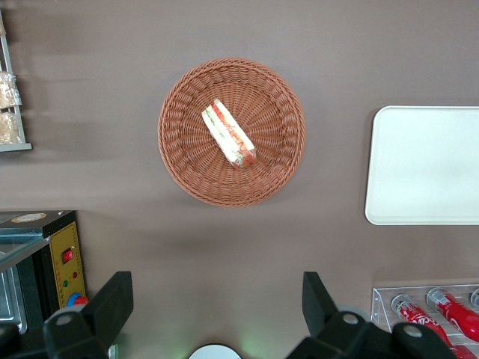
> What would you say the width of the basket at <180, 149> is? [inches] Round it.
I'd estimate 11in.
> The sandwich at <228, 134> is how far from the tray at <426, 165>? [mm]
Close to 456mm.
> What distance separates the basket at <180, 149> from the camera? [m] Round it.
Its depth is about 0.62m.
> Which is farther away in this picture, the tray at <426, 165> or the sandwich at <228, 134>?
The tray, I'd say.
